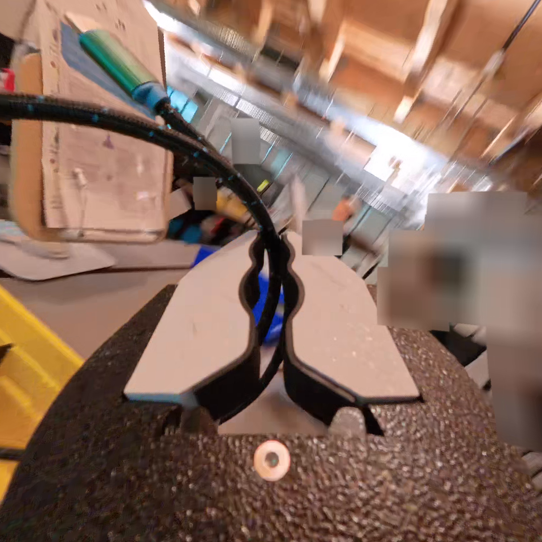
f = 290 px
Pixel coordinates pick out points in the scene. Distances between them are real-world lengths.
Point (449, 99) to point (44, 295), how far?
approx. 475.3cm

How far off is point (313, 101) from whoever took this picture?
approx. 401.3cm

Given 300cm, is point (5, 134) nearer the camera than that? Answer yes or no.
yes

